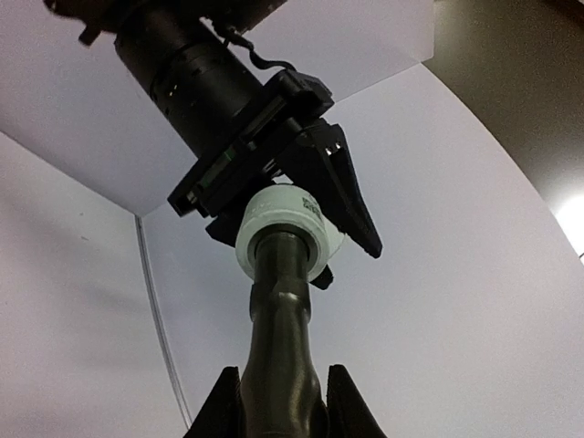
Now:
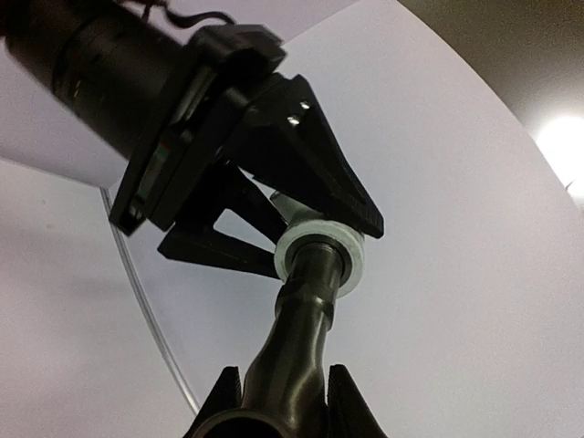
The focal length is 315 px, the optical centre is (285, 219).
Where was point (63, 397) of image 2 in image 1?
[72, 398]
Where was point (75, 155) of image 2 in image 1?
[116, 176]
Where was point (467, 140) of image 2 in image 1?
[485, 202]
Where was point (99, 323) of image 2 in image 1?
[118, 337]
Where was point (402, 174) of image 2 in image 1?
[424, 230]
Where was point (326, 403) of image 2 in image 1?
on the gripper
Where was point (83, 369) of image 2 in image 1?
[96, 376]
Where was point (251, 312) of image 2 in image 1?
hidden
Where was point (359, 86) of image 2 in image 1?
[390, 147]
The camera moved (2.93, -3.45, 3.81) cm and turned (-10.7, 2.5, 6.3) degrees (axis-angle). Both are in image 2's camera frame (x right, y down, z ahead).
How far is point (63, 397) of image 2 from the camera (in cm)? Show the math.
In image 1: (72, 398)
Lens distortion: too large to triangulate
Estimated depth ~ 34.8 cm
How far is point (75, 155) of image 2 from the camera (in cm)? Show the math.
In image 1: (116, 176)
Lens distortion: too large to triangulate
Estimated depth ~ 61.8 cm
